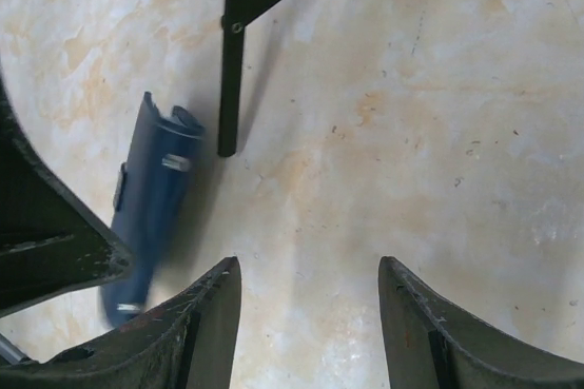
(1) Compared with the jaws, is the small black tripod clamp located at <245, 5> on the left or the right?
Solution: Left
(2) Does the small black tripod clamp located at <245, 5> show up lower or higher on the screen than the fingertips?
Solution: Higher
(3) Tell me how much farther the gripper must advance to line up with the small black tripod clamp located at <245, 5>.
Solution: 13.0 cm
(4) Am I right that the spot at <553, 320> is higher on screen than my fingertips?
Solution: No
